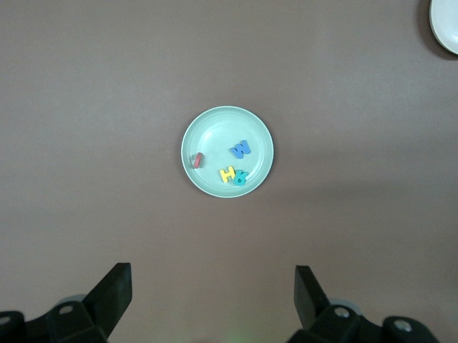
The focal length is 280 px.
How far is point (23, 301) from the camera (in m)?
0.671
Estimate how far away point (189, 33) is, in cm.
58.2
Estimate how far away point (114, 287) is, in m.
0.128
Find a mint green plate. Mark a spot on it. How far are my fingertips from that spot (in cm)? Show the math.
Where the fingertips would meet: pixel (213, 279), depth ~ 16.4 cm
Mint green plate: pixel (220, 128), depth ~ 61.1 cm
Forward = object depth - fingertip depth = 61.1 - 16.4 = 44.7 cm
Right of the fingertips ~ -1.4 cm
Down from the fingertips ~ -16.3 cm
Distance = sqrt(forward**2 + right**2 + down**2) = sqrt(44.7**2 + (-1.4)**2 + (-16.3)**2) = 47.6 cm
